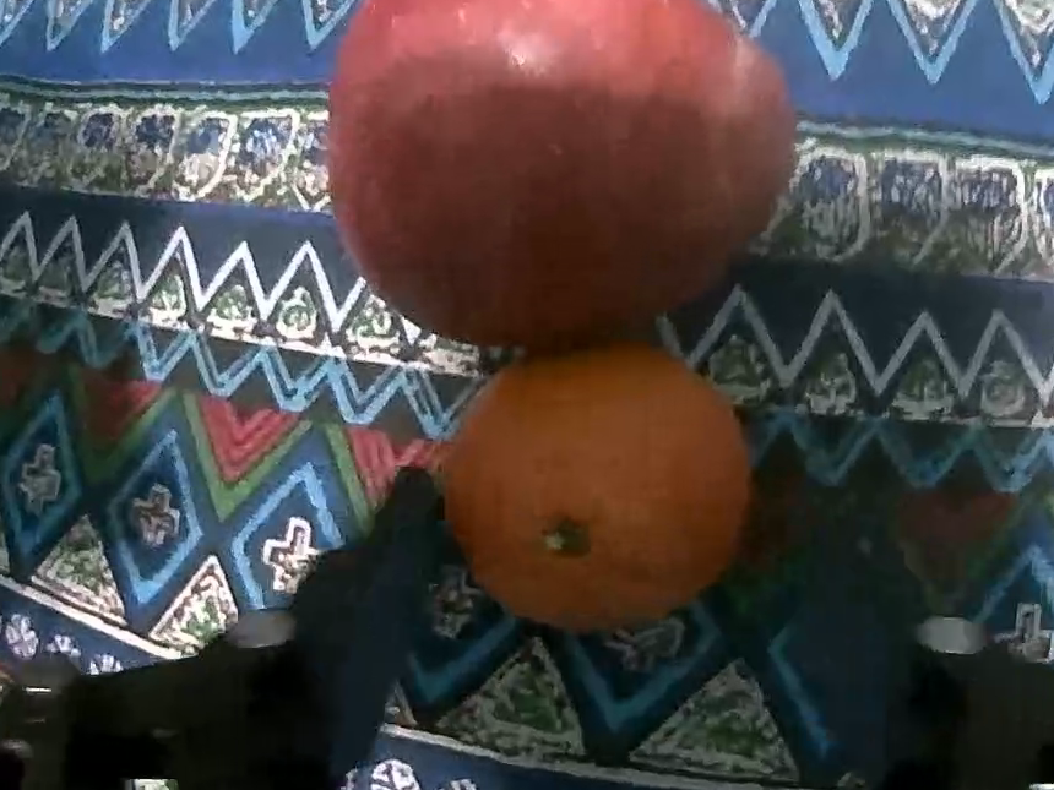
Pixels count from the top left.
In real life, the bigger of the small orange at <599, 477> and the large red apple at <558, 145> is the large red apple.
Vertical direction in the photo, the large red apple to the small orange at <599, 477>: down.
